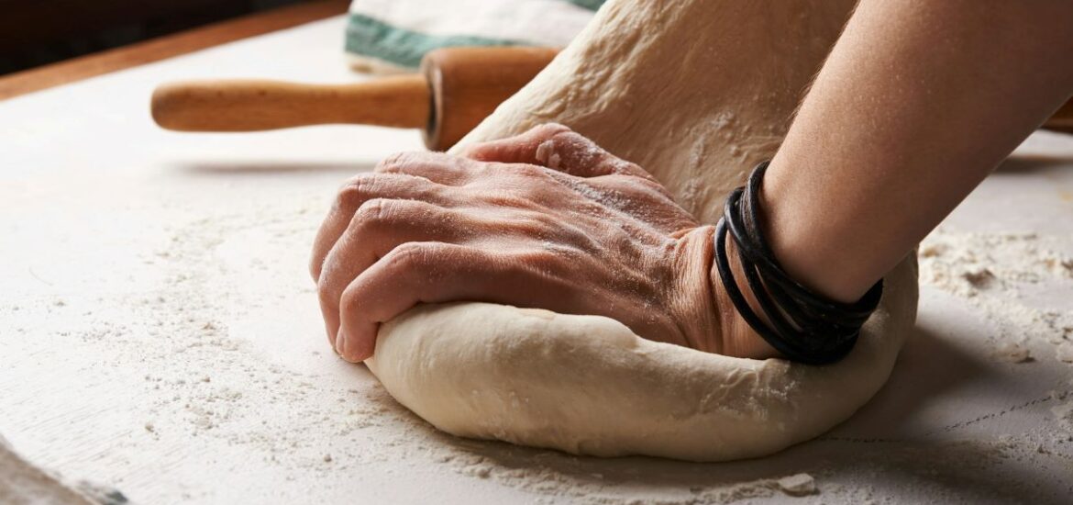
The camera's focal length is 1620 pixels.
**I need to know which is nearer the camera, the wooden rolling pin at x=364, y=102 or the stacked black bracelet at x=781, y=292.**
stacked black bracelet

**Tell me the width of the stacked black bracelet at x=781, y=292 in the real world. Give it in cm. Number only.**
6.1

**How far from the camera would you say the round dough ball at x=624, y=383 is in cm? Number only.**
49.8

